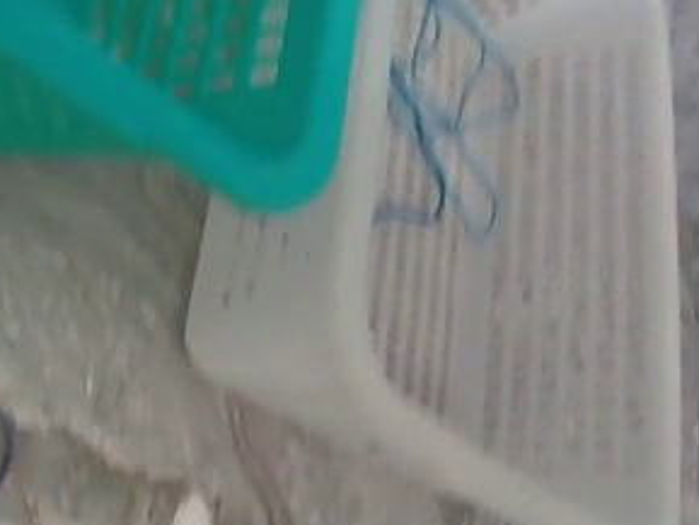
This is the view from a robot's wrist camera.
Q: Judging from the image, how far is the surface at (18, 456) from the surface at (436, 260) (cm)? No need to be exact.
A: ~26 centimetres
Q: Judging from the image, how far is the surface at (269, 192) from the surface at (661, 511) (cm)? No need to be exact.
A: ~27 centimetres
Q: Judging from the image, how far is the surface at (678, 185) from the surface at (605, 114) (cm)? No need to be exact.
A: ~41 centimetres
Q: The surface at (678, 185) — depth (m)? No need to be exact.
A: 0.91 metres or so.
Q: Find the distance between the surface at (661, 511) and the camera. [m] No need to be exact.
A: I'd estimate 0.42 metres.
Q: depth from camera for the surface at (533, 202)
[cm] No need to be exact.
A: The surface at (533, 202) sits about 52 centimetres away.
